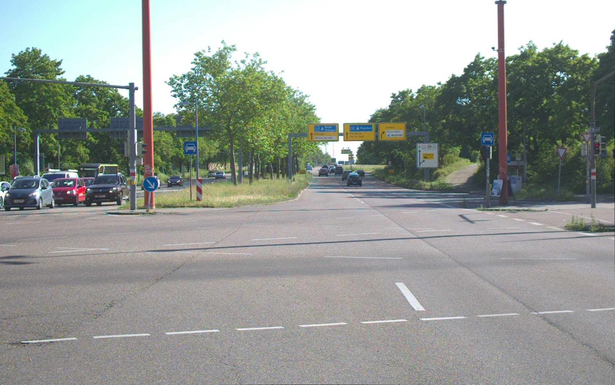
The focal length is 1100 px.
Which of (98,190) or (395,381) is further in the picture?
(98,190)

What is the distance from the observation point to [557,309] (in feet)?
41.9

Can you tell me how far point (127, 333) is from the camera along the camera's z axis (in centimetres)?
1094

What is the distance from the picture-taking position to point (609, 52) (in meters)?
71.4

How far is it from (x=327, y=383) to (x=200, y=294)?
603cm

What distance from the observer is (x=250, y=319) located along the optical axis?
38.9 ft

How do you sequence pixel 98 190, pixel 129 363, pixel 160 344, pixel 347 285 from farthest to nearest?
pixel 98 190 > pixel 347 285 > pixel 160 344 > pixel 129 363

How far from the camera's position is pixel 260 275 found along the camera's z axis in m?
16.7

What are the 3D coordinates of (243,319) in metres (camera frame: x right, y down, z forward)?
(-0.67, 1.40, 11.89)

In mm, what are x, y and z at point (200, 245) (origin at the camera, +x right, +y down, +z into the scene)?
(-2225, 1199, 23245)

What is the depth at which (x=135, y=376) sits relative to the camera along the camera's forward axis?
8657 millimetres

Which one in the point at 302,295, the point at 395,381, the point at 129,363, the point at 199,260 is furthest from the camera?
the point at 199,260

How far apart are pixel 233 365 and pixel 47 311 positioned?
13.4ft

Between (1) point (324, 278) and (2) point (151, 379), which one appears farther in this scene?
(1) point (324, 278)

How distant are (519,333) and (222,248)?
1203cm

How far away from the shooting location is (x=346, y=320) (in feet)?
38.8

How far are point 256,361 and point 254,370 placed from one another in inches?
14.0

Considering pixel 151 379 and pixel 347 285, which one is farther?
pixel 347 285

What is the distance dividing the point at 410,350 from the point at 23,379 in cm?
340

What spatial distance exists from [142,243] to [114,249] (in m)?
2.47

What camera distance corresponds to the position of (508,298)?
1382 centimetres

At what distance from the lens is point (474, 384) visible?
326 inches

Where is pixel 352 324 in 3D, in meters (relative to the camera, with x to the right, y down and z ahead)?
(0.50, 1.42, 11.60)
